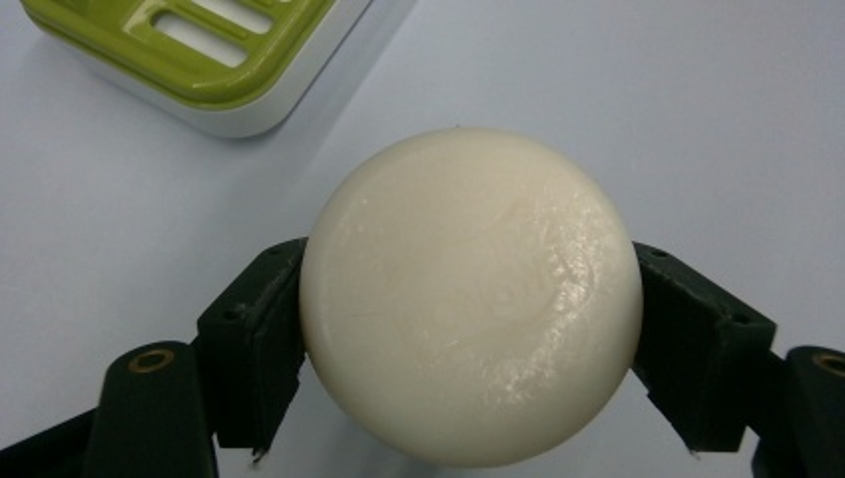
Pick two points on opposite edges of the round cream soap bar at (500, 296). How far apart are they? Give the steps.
Actual span ≈ 6.0 cm
Endpoints: (301, 296), (640, 296)
Span in the image = 640 − 301 = 339 px
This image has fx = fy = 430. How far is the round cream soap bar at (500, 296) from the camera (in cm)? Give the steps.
Depth = focal length × actual span ÷ span in the image = 430 × 6.0 ÷ 339 = 7.6 cm
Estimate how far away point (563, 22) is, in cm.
19.0
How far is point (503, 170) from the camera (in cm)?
7.9
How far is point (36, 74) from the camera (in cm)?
16.8
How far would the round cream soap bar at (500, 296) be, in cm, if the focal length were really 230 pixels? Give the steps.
Depth = focal length × actual span ÷ span in the image = 230 × 6.0 ÷ 339 = 4.1 cm
